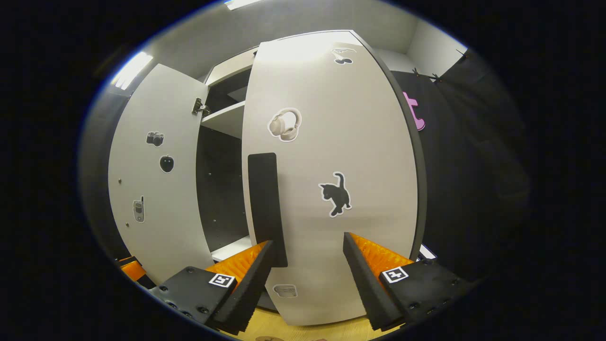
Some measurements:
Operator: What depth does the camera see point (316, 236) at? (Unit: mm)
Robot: Roughly 201 mm from the viewpoint.
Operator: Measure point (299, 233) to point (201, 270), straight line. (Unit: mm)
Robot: Roughly 156 mm in a straight line.
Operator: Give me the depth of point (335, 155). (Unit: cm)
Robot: Close to 20.3 cm.
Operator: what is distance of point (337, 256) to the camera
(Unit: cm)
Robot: Somewhere near 19.6 cm.
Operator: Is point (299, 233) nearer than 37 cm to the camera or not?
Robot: Yes.
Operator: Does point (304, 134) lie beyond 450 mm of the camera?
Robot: No.
